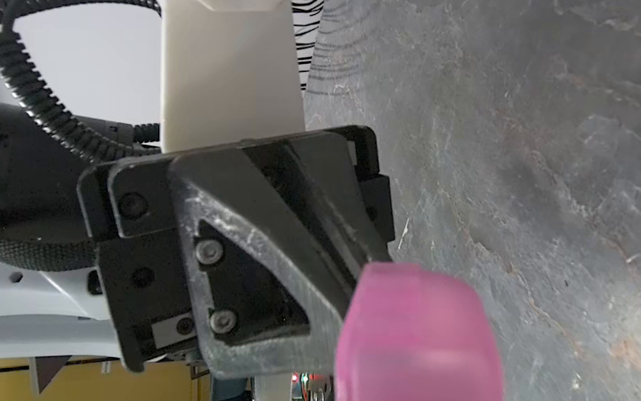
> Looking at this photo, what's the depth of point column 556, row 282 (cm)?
Close to 17.4cm.
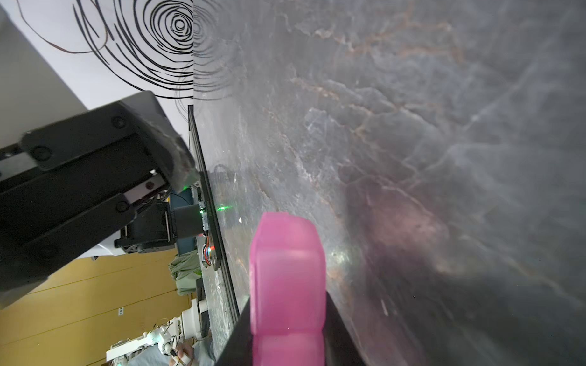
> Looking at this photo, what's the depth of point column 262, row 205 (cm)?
Close to 19.0cm.
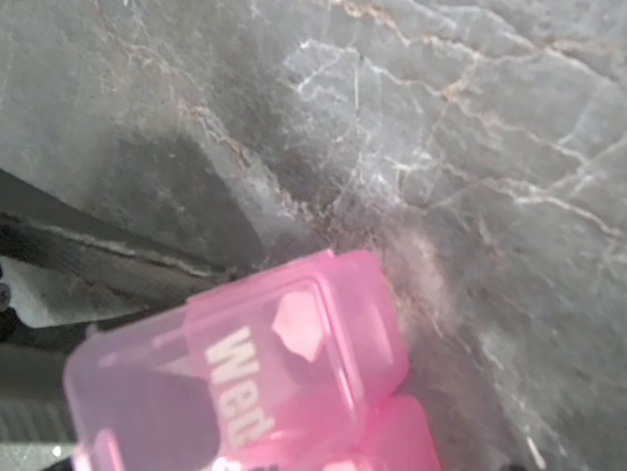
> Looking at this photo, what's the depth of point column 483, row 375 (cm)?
Close to 10.3cm.
